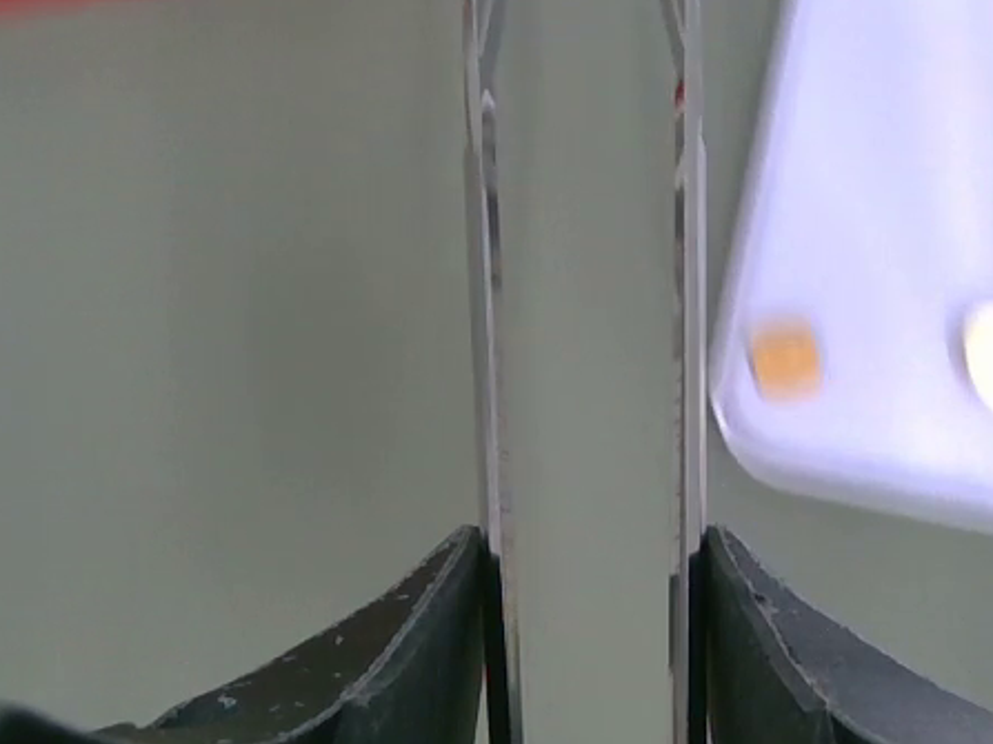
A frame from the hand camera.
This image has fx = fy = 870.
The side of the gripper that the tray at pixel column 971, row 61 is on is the right.
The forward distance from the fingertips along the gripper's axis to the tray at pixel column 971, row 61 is 11 in.
